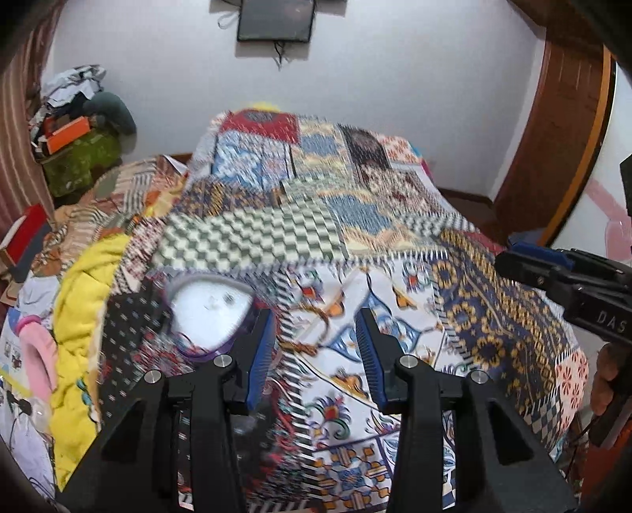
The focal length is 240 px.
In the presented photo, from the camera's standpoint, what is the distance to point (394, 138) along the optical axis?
79.6 cm

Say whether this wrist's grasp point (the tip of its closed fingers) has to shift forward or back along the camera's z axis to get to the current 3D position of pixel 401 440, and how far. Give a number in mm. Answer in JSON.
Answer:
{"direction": "back", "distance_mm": 84}

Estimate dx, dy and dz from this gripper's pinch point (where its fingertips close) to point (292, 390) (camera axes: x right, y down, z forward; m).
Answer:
(-0.022, 0.088, 0.063)

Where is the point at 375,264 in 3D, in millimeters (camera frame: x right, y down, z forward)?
(74, 13, 299)

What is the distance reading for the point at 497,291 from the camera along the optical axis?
268mm

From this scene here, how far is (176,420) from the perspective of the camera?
0.056 metres

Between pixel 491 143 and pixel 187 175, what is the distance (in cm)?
220.2

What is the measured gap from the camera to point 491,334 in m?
0.221

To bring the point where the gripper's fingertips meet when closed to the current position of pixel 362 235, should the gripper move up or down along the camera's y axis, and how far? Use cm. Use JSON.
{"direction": "up", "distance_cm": 6.2}

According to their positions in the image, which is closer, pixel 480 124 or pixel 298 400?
pixel 298 400

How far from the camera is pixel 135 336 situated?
206 mm

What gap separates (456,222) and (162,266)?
2.035 feet

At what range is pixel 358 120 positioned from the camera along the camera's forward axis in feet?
4.489

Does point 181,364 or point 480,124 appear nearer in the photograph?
point 181,364

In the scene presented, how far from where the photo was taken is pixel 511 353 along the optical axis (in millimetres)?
185

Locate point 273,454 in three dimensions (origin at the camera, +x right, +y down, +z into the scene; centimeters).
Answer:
(-3.4, 16.0, 14.2)

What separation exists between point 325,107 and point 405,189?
0.973 m

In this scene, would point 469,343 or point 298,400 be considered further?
point 469,343

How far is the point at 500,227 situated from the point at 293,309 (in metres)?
2.202

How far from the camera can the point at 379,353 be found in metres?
0.084

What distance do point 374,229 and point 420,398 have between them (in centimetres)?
32.6

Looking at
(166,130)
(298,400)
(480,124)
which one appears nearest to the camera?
(298,400)

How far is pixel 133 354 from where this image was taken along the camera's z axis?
19.6cm

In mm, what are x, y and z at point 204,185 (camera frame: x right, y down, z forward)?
(-238, -146, 465)

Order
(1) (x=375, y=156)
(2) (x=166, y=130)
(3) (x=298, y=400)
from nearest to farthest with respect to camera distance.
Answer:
(3) (x=298, y=400) → (1) (x=375, y=156) → (2) (x=166, y=130)

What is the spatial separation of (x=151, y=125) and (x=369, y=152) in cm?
138.4

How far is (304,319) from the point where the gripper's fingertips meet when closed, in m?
0.130
